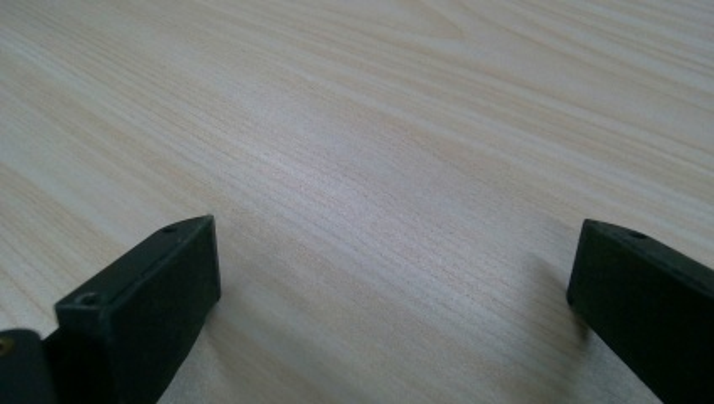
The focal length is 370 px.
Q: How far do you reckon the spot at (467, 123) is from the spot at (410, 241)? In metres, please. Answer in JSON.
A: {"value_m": 0.048}
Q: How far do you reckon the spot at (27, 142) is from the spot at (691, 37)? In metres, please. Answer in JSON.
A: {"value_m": 0.246}
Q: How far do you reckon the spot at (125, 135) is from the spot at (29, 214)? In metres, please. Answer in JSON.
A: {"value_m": 0.036}
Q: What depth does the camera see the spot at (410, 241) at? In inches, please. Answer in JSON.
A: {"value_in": 4.2}
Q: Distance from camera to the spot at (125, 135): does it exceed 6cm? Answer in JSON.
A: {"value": true}
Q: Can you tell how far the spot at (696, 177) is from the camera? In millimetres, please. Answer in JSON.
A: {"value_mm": 115}
